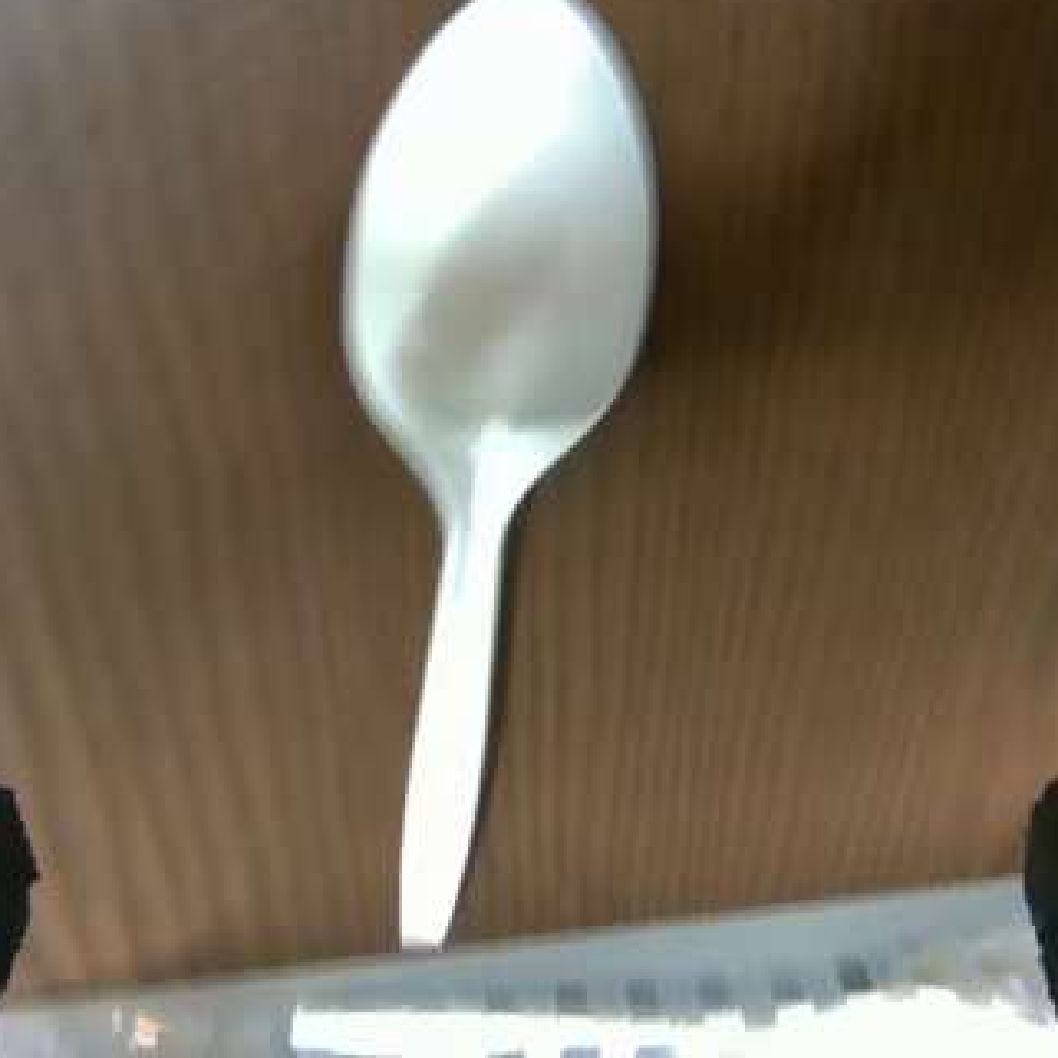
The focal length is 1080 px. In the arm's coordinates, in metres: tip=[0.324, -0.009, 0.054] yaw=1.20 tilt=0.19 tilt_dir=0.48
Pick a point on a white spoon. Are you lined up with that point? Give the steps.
White spoon: at (502, 205)
Going straight down, the gripper lands at: (441, 456)
Offset right in the picture: about 0.008 m
Offset up in the picture: about 0.035 m
Picture right, in the arm's axes = (cos(yaw), sin(yaw)) = (cos(1.20), sin(1.20)) = (0.362, 0.932)
Picture up, in the arm's axes = (-sin(yaw), cos(yaw)) = (-0.932, 0.362)
Move = offset right * picture right + offset up * picture up = 0.008 * (0.362, 0.932) + 0.035 * (-0.932, 0.362) = (-0.030, 0.020) m
Goal = tip + move = (0.324, -0.009) + (-0.030, 0.020) = (0.294, 0.011) m
Length of the move = sqrt((-0.030)^2 + 0.020^2) = 0.036 m
Lined up (within 0.02 m)? 0.036 >= 0.02, so no
